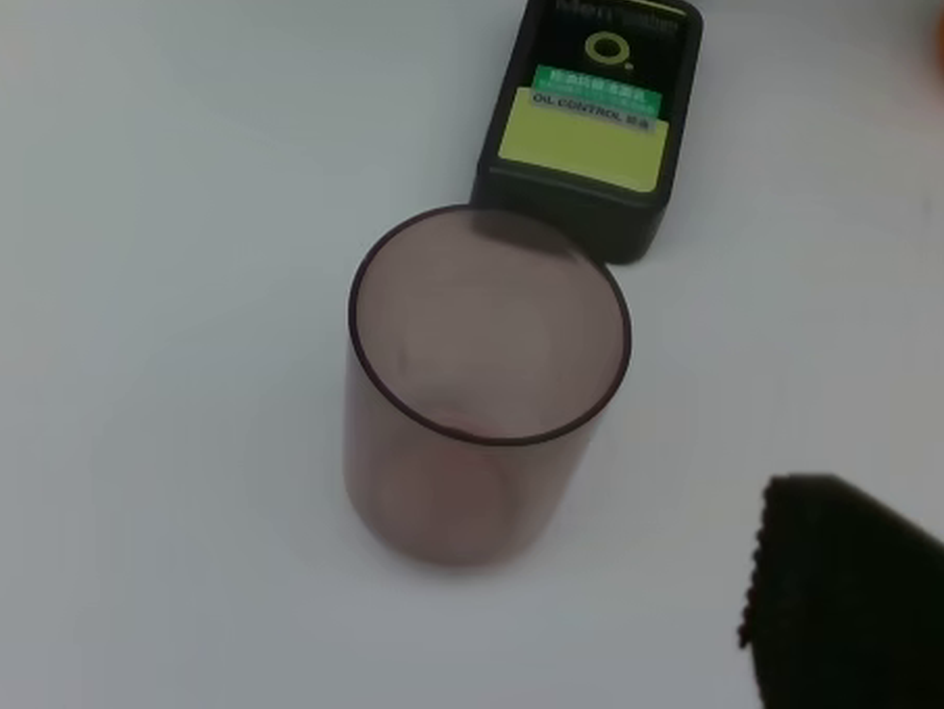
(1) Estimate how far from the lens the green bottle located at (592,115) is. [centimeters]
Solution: 43.3 cm.
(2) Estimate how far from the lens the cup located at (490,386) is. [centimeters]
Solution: 38.1 cm.
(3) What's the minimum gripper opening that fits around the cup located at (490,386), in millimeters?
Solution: 63 mm.
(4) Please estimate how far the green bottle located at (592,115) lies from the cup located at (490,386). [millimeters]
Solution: 109 mm.
